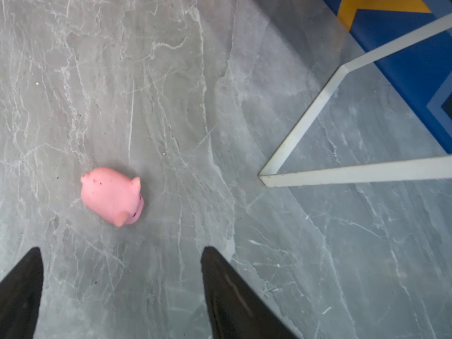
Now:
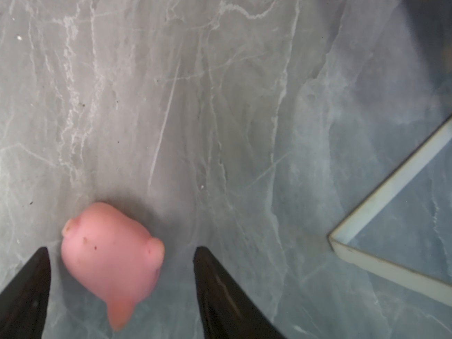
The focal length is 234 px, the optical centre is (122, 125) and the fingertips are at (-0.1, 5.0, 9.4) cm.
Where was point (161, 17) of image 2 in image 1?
[117, 58]
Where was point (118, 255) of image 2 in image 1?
[114, 187]
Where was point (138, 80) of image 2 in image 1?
[110, 96]
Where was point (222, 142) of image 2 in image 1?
[171, 124]
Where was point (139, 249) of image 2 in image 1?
[127, 184]
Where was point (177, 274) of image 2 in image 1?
[159, 212]
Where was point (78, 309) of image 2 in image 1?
[97, 242]
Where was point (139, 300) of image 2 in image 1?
[131, 213]
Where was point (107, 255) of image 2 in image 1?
[108, 187]
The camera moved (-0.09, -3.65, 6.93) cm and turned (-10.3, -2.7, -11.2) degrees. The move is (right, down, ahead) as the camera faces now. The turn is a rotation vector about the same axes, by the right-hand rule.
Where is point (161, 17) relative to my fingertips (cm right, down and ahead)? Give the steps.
In image 1: (117, 58)
Lens distortion: small
With the camera's turn undone = (117, 58) rotated by (10.3, 2.7, 11.2) degrees = (146, 11)
Shift in x = 146 - 161 = -15 px
Pixels from centre = 146 - 122 = 24 px
Depth = (focal length * move right - pixels from centre * move ahead) / shift = (234 * (-0.09) - 24 * 6.93) / (-15) = (-21.06 - 166.32) / (-15) = -187.38 / (-15) = 12.5 cm
Right of the camera ≈ 2.1 cm
Down from the camera ≈ -5.4 cm
From the fingertips = (right, down, depth) - fingertips = (2.1, -5.4, 12.5) - (-0.1, 5.0, 9.4) = (2.2, -10.4, 3.1) cm
Is that point where the fingertips would close? no
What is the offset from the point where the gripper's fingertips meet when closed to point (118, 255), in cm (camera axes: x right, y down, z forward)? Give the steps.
In image 1: (114, 187)
Lens distortion: small
With the camera's turn undone = (114, 187) rotated by (10.3, 2.7, 11.2) degrees = (118, 142)
Shift in y = 142 - 255 = -113 px
Pixels from centre = 142 - 125 = 17 px
Depth = (focal length * move down - pixels from centre * move ahead) / shift = (234 * (-3.65) - 17 * 6.93) / (-113) = (-854.1 - 117.81) / (-113) = -971.91 / (-113) = 8.6 cm
Right of the camera ≈ -0.1 cm
Down from the camera ≈ 4.5 cm
From the fingertips = (right, down, depth) - fingertips = (-0.1, 4.5, 8.6) - (-0.1, 5.0, 9.4) = (0.0, -0.5, -0.8) cm
Is that point where the fingertips would close? yes
